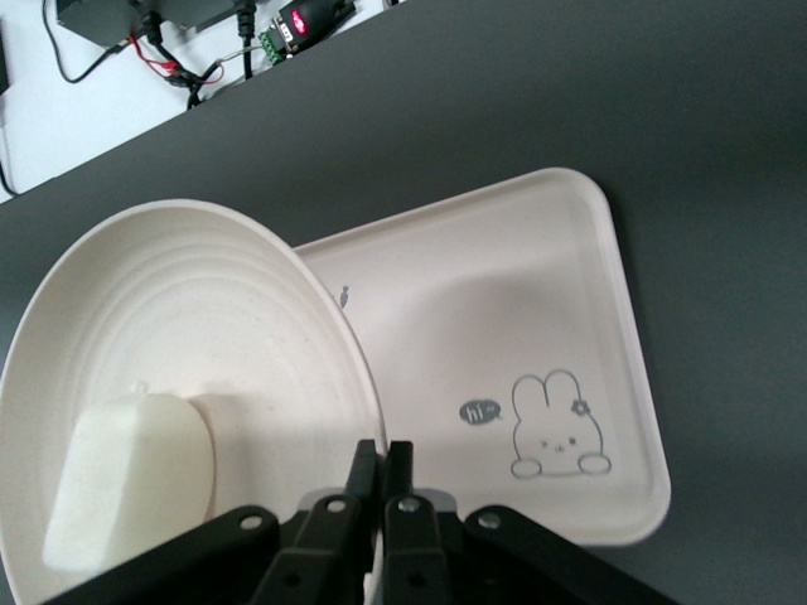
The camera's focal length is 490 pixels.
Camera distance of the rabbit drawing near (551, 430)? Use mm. around 288mm
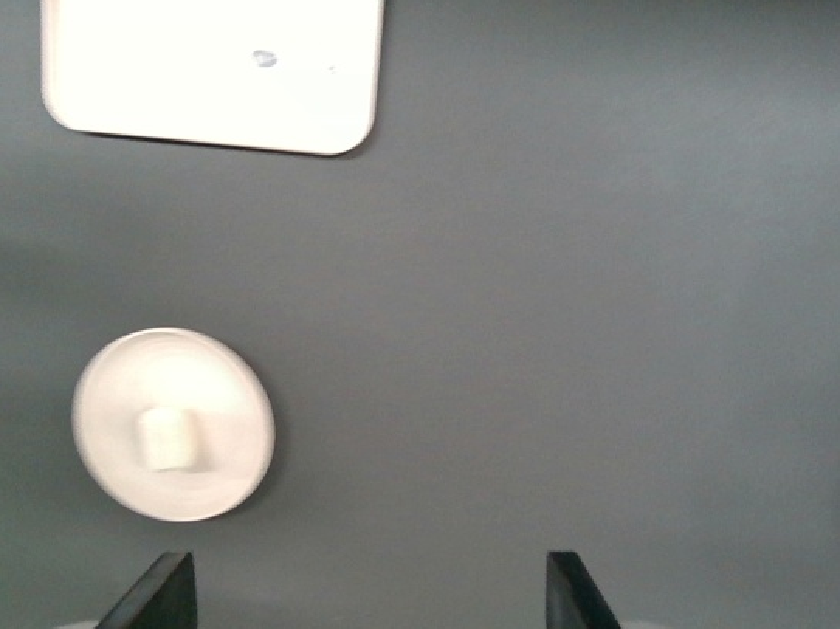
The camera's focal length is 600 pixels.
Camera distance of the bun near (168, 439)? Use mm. around 585mm
